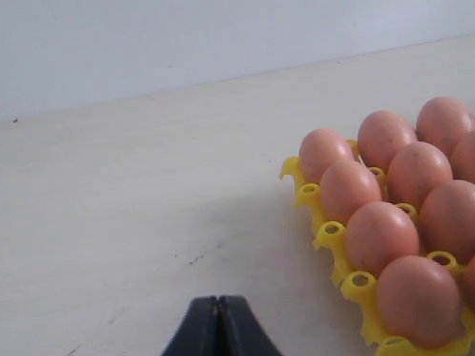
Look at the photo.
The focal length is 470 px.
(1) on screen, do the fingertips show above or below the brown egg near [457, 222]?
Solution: Below
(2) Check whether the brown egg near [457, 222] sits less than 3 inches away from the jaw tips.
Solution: Nope
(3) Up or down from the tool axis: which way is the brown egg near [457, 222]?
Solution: Down
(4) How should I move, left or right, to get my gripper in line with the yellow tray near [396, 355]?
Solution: Right
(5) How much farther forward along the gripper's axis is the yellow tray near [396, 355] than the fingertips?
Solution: 100 millimeters
